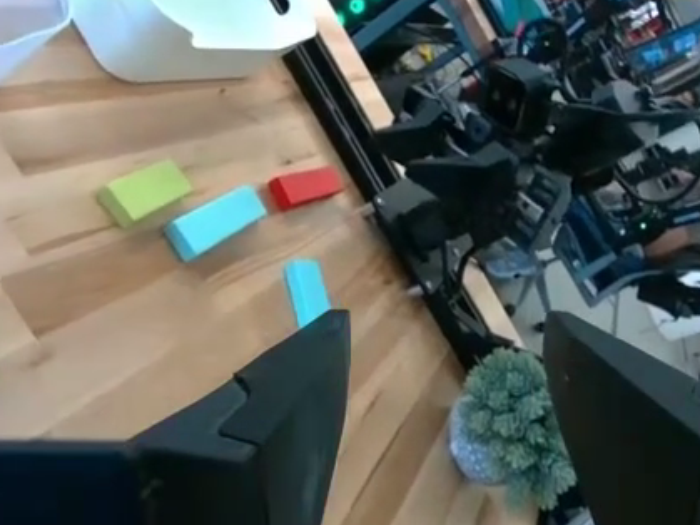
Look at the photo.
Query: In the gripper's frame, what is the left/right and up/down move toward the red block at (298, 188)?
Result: 11.2 cm to the left, 6.7 cm down
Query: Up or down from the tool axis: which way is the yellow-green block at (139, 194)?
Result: down
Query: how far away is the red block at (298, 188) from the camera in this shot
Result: around 49.9 cm
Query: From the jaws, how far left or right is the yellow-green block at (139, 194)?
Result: 19.1 cm to the left
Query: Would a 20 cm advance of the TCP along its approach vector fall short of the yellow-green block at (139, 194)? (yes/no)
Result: yes
